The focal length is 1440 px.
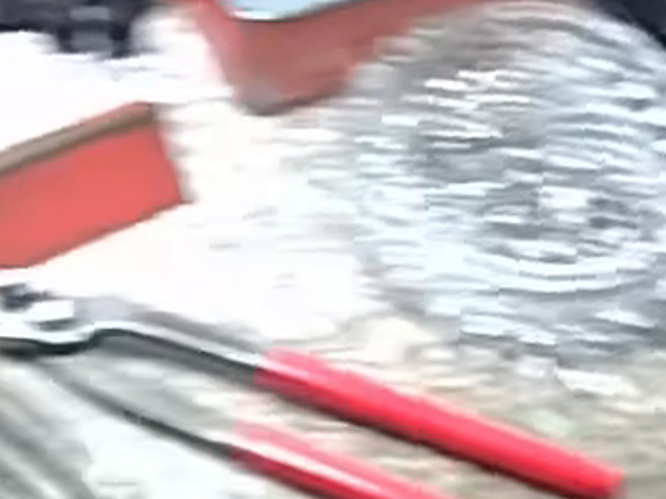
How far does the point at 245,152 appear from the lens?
0.50 metres

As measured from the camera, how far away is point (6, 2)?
0.53m

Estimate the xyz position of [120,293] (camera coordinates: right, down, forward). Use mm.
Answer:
(-69, 15, 465)

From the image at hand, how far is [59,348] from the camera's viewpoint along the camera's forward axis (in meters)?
0.45

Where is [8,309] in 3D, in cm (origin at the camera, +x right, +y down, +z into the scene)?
(-10.1, 1.9, 44.3)

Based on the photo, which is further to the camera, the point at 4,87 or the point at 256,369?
the point at 4,87

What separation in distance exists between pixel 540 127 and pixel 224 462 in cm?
16.8

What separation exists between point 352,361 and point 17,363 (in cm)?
10.7

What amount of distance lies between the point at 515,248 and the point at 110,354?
135 mm

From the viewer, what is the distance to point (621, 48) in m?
0.52

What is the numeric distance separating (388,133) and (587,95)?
71 millimetres

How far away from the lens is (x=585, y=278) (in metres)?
0.46

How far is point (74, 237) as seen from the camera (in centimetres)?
47.0

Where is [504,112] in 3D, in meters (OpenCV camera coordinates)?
(0.059, -0.048, 0.512)

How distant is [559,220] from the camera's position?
48.7 centimetres

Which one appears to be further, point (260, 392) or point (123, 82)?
point (123, 82)

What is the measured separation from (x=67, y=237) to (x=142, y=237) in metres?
0.03

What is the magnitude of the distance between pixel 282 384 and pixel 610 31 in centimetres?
17.6

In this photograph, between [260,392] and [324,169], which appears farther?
[324,169]

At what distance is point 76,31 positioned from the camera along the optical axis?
52.3cm

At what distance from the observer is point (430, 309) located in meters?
0.47
